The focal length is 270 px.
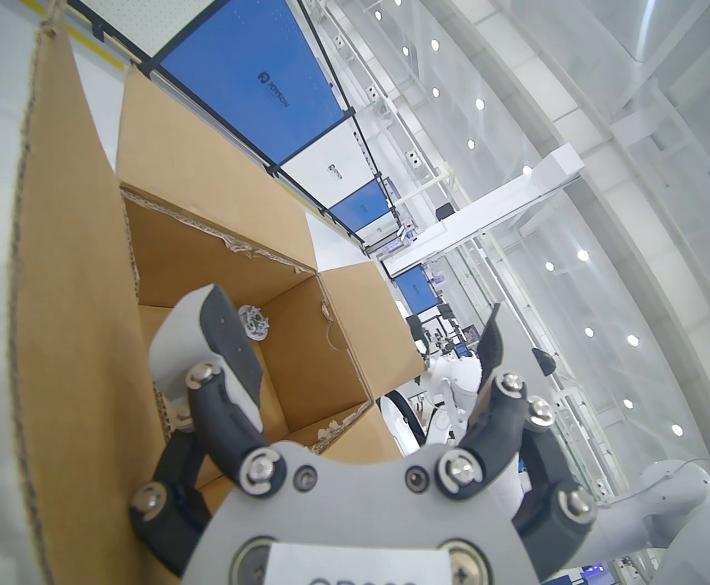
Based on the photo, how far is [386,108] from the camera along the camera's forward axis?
6.342 meters

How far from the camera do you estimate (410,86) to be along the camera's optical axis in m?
6.591

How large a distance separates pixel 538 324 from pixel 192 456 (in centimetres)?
776.6

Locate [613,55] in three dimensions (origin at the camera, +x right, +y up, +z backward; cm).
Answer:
(358.1, 340.2, -321.7)

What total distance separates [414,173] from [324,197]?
3.460 meters

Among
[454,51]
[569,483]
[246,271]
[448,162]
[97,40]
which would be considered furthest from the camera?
[448,162]

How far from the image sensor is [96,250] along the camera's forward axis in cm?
11.6

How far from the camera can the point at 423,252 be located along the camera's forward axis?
19.306ft

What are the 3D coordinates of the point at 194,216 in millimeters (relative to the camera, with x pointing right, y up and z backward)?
(-150, 69, -233)

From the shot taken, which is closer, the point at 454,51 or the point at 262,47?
the point at 262,47

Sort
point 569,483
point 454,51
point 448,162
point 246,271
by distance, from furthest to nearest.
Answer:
point 448,162, point 454,51, point 246,271, point 569,483

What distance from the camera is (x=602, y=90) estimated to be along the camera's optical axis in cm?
369.0

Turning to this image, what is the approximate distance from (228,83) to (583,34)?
507.6cm

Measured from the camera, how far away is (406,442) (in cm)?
182.0

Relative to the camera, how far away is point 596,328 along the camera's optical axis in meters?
5.526

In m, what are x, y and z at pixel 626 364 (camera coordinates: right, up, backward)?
(5.485, -1.501, -5.127)

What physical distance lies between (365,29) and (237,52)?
670.0 centimetres

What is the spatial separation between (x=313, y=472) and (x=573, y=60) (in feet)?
20.745

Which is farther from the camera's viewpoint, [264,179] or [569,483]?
[264,179]

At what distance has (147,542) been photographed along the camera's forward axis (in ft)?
0.200

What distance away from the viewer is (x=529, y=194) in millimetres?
4568

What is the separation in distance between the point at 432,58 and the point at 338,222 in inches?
178.51
